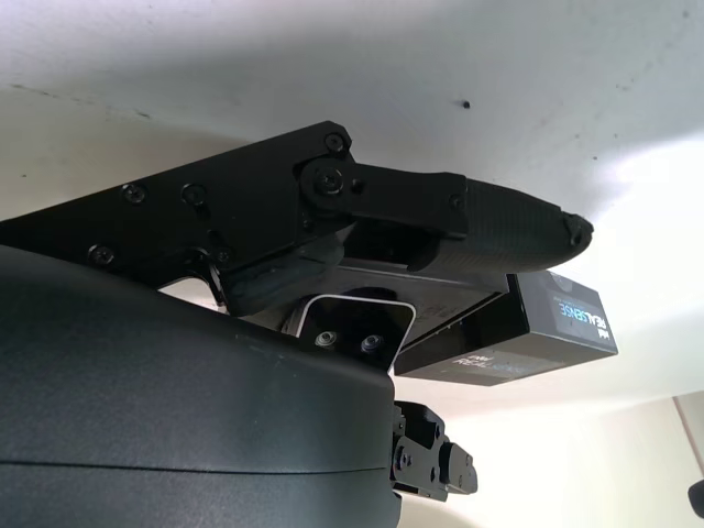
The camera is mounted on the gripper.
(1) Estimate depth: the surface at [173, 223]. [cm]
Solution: 7.8 centimetres
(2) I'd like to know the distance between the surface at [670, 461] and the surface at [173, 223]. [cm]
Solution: 135.3 centimetres
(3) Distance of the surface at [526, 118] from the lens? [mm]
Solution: 133 millimetres
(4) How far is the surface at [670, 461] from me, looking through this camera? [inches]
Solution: 41.5 inches
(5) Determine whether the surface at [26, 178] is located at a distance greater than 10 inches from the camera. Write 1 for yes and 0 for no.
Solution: 0
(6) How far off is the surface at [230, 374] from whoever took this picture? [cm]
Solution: 6.8 centimetres
